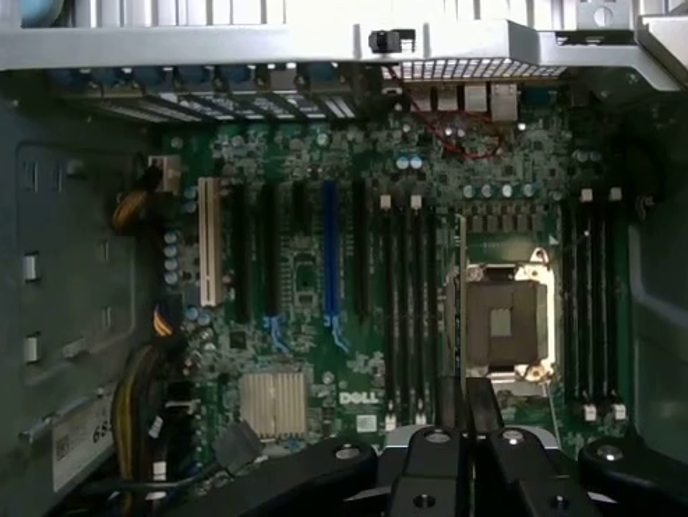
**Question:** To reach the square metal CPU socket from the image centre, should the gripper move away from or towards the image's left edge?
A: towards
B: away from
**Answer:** B

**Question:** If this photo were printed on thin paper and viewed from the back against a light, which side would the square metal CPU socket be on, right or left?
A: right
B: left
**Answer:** B

